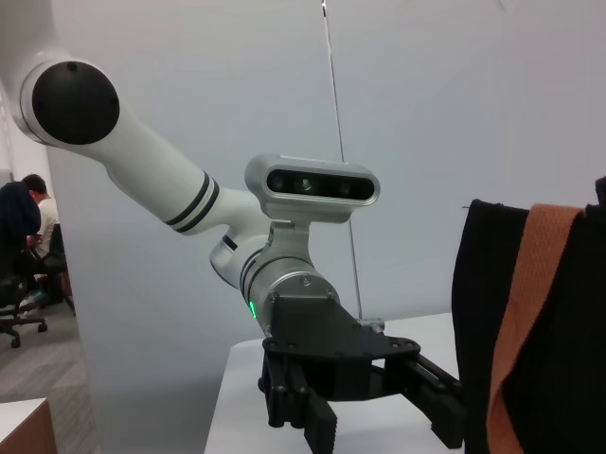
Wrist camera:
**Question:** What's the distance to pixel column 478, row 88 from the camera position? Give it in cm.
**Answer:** 83 centimeters.

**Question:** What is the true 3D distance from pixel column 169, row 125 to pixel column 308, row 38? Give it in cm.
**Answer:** 23 centimeters.

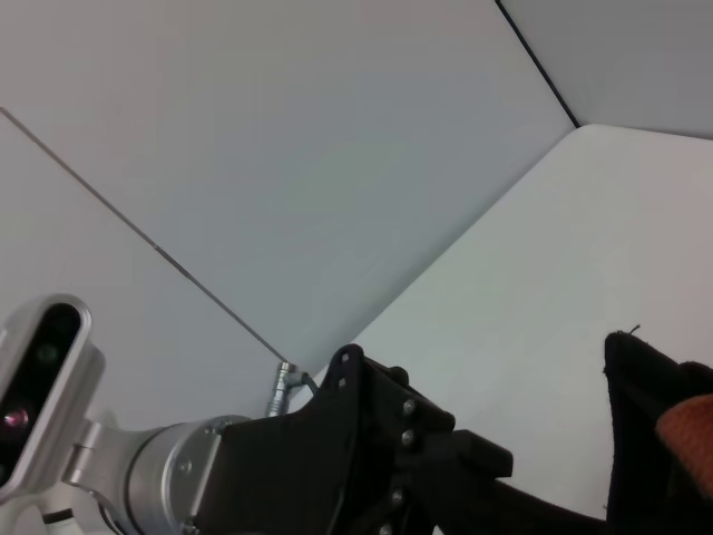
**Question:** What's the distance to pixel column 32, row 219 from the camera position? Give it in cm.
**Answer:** 61 centimeters.

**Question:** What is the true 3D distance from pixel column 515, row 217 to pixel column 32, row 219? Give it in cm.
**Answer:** 47 centimeters.

